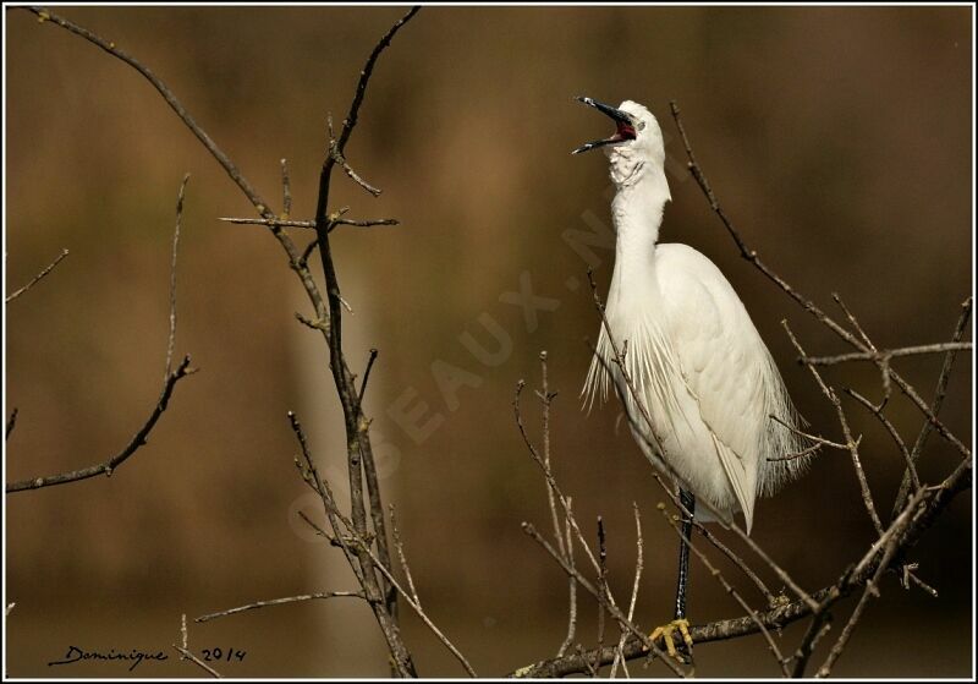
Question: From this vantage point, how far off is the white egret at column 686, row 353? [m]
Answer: Roughly 1.68 m from the viewpoint.

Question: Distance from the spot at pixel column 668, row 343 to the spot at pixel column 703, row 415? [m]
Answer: ~0.09 m

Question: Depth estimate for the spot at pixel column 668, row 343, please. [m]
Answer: Roughly 1.66 m from the viewpoint.

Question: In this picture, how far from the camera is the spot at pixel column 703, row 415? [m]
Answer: Roughly 1.71 m.

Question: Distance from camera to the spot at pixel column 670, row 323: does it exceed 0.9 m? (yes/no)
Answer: yes

